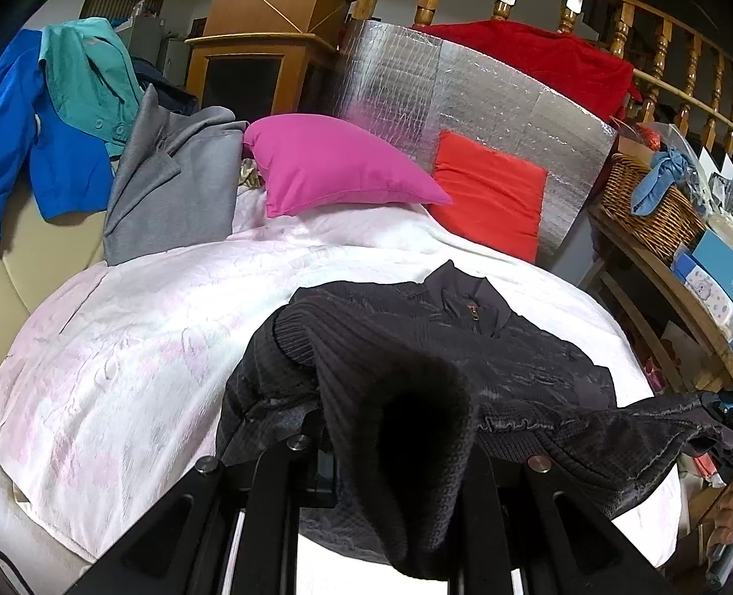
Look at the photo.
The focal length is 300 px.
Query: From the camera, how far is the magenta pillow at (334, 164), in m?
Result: Approximately 0.486 metres.
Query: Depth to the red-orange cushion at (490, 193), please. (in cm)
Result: That's 84.7 centimetres.
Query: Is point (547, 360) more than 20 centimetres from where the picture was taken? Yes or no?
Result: Yes.
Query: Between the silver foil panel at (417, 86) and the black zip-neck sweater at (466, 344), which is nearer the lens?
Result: It looks like the black zip-neck sweater is nearer.
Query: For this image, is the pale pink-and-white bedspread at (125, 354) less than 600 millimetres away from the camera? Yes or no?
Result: Yes.
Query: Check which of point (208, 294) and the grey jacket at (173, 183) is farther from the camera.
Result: The grey jacket at (173, 183) is deeper.
